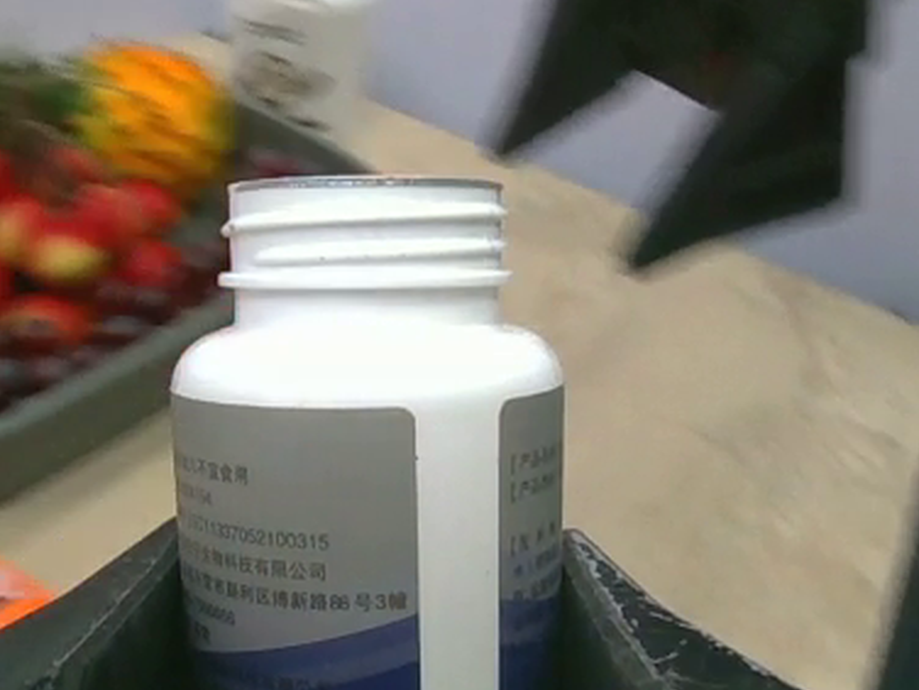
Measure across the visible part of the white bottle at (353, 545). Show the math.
True size ≈ 4.5 cm
Opposite edges: (182, 545), (558, 545)
Apparent size = 558 − 182 = 376 px
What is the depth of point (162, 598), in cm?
11.7
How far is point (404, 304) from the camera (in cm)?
10.7
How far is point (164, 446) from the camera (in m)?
0.481
